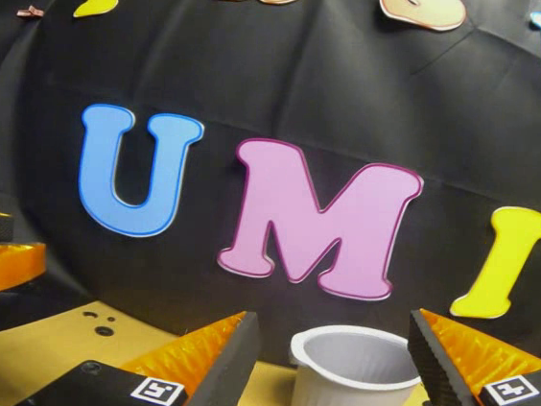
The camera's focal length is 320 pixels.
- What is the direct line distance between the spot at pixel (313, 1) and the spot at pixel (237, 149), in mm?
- 339 millimeters
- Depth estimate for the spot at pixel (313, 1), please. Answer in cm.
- 44.2 centimeters
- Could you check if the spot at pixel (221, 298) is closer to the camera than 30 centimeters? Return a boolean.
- false
